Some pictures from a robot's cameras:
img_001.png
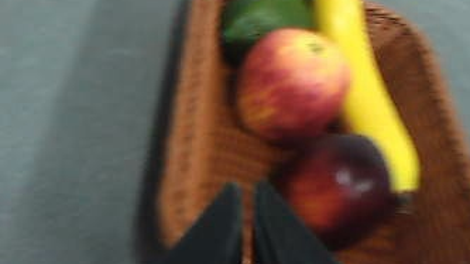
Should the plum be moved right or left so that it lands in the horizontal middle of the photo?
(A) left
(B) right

A

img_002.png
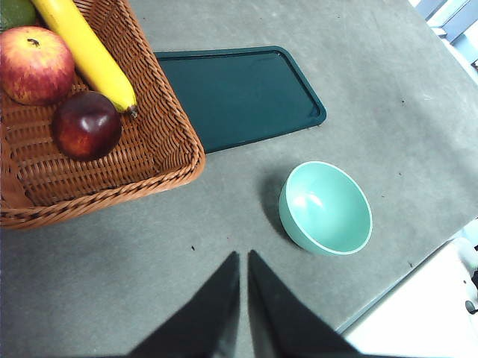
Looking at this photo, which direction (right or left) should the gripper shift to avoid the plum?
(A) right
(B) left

A

